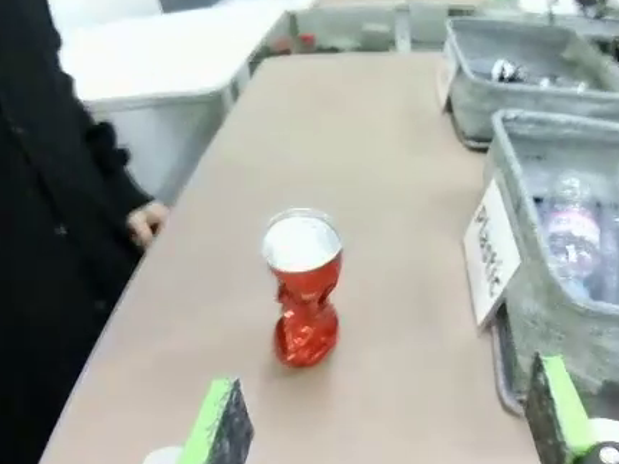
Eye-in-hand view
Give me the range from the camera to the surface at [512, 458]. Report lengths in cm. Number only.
30.5
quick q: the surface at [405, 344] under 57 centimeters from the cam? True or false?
true
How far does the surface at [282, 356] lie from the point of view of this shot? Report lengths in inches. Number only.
15.0
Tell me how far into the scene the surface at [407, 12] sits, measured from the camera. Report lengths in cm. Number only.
164.4
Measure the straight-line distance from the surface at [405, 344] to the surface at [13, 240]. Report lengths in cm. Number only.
35.5
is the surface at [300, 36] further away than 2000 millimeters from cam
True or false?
true
